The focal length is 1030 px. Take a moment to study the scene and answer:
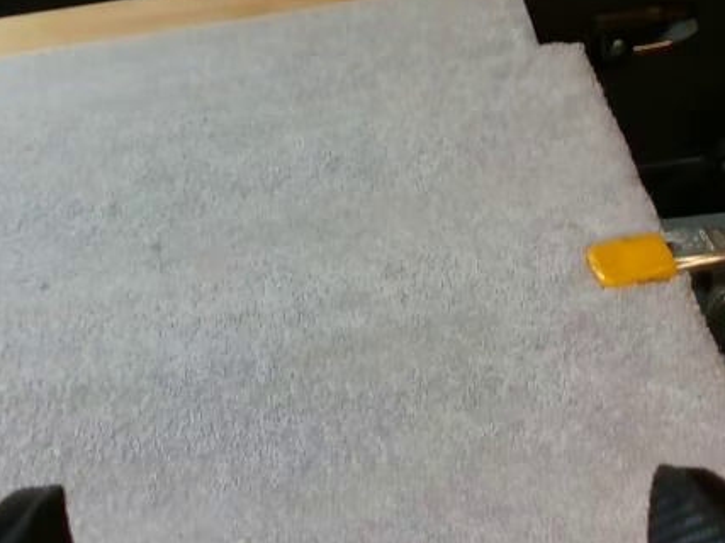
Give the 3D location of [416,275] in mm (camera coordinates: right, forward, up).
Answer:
(24, 451, -2)

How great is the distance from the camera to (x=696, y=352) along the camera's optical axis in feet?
1.34

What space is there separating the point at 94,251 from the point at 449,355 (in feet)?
0.59

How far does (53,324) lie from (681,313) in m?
0.27

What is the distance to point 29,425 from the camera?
0.41m

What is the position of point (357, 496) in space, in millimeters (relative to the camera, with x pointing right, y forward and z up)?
(-2, 372, -82)

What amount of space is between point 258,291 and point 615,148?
0.18 metres

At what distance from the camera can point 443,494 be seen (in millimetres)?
371

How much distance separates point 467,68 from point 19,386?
28.2cm

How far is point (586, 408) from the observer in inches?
15.52

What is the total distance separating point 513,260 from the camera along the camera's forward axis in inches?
17.78

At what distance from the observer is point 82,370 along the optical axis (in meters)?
0.43

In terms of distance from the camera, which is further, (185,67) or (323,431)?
(185,67)

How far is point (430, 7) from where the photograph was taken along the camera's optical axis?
60.0cm

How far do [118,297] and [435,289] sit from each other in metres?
0.14

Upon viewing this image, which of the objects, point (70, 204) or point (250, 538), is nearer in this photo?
point (250, 538)

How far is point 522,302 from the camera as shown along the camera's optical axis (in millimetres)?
433

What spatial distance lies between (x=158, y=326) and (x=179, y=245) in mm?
52

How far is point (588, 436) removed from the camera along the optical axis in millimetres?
386

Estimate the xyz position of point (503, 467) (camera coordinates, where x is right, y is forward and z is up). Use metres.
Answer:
(0.051, 0.379, -0.072)

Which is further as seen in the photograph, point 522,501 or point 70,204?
point 70,204
